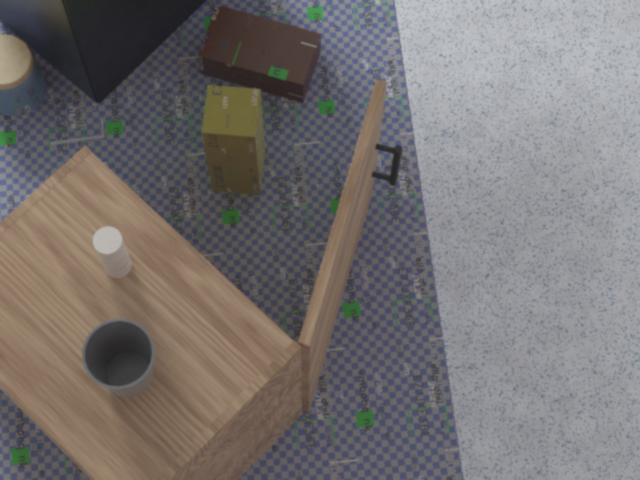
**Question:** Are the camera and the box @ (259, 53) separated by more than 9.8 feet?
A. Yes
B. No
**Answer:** B.

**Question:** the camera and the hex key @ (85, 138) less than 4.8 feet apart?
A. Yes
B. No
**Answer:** B.

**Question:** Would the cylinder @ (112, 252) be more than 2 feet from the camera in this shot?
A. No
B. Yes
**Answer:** B.

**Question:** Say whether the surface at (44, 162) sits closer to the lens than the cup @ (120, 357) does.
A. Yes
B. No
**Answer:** B.

